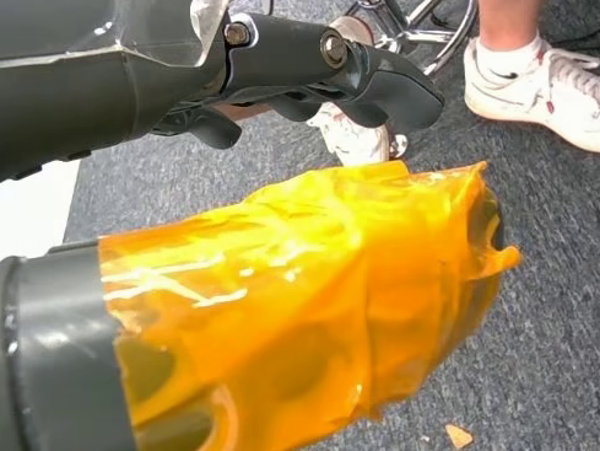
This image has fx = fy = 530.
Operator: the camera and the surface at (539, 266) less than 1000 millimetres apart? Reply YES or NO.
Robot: YES.
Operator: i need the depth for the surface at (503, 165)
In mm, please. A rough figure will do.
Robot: 790 millimetres.
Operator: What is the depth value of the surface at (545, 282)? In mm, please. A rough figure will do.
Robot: 674 millimetres.
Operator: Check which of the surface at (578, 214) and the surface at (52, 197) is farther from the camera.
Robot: The surface at (52, 197).
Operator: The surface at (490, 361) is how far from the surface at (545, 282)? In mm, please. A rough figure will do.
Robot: 124 millimetres.
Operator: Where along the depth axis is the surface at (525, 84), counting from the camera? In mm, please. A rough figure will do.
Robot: 699 millimetres.
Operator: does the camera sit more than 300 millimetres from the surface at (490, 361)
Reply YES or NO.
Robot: YES.
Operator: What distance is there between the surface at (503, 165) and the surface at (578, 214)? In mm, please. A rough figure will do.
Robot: 139 millimetres.
